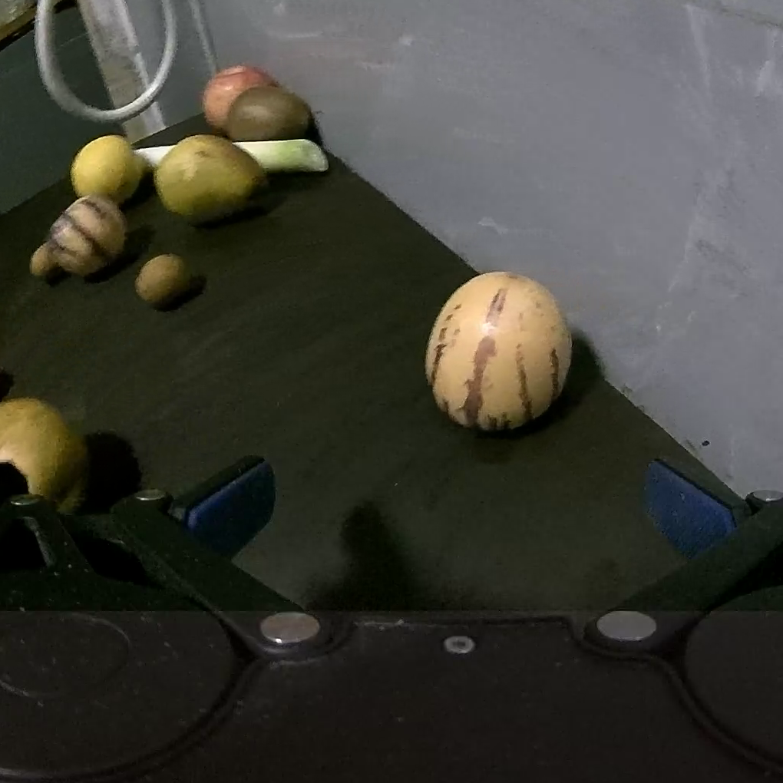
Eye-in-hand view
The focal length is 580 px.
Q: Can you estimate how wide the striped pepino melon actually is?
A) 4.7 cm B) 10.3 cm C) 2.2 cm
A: A) 4.7 cm
